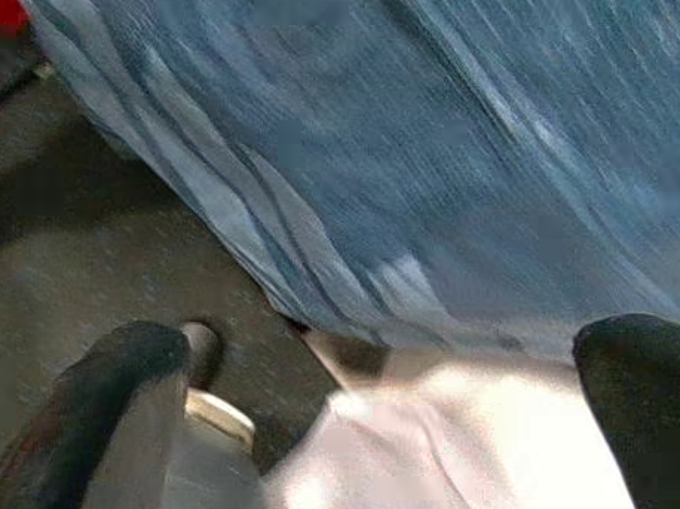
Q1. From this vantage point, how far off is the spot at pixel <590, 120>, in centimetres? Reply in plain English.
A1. The spot at pixel <590, 120> has a depth from the camera of 13cm.

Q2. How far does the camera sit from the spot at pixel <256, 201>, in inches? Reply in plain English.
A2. From the lens, the spot at pixel <256, 201> is about 12in away.

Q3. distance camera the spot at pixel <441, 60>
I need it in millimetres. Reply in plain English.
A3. From where the picture was taken, the spot at pixel <441, 60> is about 142mm away.

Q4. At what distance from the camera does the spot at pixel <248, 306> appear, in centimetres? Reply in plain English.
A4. The distance between the lens and the spot at pixel <248, 306> is 63cm.

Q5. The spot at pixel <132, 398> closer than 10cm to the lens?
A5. yes

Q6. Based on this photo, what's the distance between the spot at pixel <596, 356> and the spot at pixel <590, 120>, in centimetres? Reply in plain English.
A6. Between the spot at pixel <596, 356> and the spot at pixel <590, 120>, the distance is 6cm.

